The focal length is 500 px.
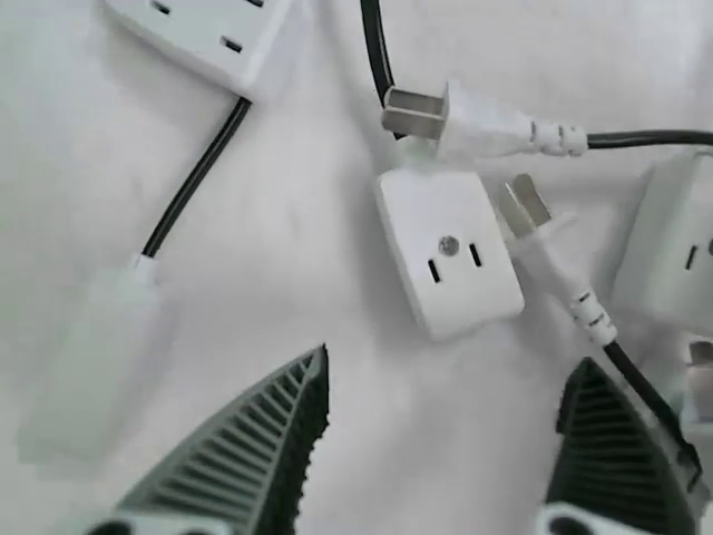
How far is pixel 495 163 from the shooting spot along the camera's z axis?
15.6cm

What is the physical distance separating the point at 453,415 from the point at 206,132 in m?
0.117

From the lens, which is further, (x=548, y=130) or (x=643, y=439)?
(x=548, y=130)

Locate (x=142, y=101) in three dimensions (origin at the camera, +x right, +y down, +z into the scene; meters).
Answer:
(-0.064, -0.049, 0.152)

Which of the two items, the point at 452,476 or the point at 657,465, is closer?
the point at 657,465

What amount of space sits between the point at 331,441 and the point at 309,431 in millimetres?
58

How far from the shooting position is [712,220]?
0.140 metres

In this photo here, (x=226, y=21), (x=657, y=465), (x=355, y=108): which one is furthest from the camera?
(x=355, y=108)

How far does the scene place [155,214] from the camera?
6.07 inches

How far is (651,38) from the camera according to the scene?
154 mm

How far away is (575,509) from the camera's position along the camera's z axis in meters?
0.073

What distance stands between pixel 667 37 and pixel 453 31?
66 millimetres

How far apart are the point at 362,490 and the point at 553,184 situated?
11.5cm

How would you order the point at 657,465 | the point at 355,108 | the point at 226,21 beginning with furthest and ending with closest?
1. the point at 355,108
2. the point at 226,21
3. the point at 657,465

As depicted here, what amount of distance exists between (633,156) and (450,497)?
4.82 inches

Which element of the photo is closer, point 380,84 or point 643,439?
point 643,439

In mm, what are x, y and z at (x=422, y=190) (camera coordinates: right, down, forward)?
(18, -21, 137)

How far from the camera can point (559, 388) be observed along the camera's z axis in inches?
6.40

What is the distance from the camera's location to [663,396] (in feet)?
0.502

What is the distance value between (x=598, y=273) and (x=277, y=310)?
0.334ft

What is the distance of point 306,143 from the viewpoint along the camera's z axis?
154 mm

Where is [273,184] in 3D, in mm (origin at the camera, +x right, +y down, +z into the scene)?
(-26, -25, 155)

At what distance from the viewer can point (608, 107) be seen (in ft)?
0.510
